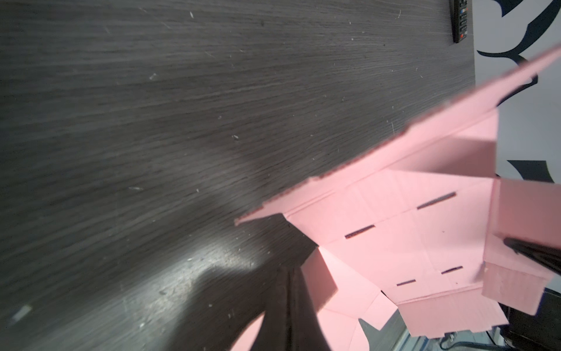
From the camera's viewpoint, is point [356, 236] closer in than point [456, 16]?
(A) Yes
(B) No
Answer: (A)
Quick check: how far is the pink blank seen at [410, 236] from point [356, 236]?
(A) 1.5 inches
(B) 2.9 inches
Answer: (A)
Quick one: depth of the pink blank seen at [410, 236]?
(A) 5.3 inches
(B) 23.5 inches
(C) 11.1 inches
(D) 2.5 inches
Answer: (A)
i need the depth for point [243, 34]
(A) 5.3 inches
(B) 2.8 inches
Answer: (A)
Say whether point [510, 127] sits closer to the lens than point [176, 39] does.
(A) No
(B) Yes
Answer: (A)
Please give distance of point [434, 213] from point [176, 39].
(A) 7.0 inches
(B) 14.7 inches
Answer: (A)
